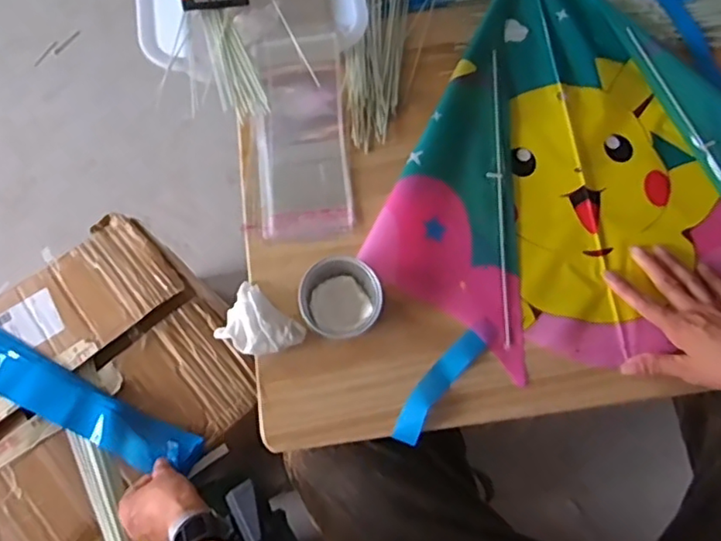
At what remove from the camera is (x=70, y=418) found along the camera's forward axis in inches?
29.34

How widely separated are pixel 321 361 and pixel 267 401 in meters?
0.07

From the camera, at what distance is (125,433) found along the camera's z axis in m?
0.75

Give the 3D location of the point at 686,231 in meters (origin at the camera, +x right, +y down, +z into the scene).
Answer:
(0.374, -0.046, 0.702)

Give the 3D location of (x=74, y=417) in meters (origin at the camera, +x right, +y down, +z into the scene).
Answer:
(-0.351, 0.179, 0.748)

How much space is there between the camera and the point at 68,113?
131.4cm

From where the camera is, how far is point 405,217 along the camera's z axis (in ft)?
2.16

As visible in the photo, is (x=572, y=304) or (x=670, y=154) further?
(x=670, y=154)

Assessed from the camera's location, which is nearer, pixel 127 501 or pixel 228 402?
pixel 127 501

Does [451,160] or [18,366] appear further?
[18,366]

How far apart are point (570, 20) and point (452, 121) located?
0.759ft

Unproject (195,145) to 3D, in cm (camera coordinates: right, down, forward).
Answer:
(-35.3, -26.8, 128.0)

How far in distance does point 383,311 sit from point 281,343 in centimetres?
11.1

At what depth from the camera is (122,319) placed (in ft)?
2.66

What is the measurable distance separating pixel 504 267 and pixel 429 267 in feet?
0.28

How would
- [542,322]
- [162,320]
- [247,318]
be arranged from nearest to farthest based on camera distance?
[247,318] < [542,322] < [162,320]

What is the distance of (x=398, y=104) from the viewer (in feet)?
2.41

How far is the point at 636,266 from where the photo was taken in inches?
26.52

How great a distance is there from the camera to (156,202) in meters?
1.24

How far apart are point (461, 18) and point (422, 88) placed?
131 millimetres

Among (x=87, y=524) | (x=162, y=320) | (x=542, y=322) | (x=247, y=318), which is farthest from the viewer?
(x=162, y=320)

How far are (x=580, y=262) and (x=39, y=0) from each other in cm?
142.3

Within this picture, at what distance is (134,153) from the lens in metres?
1.27
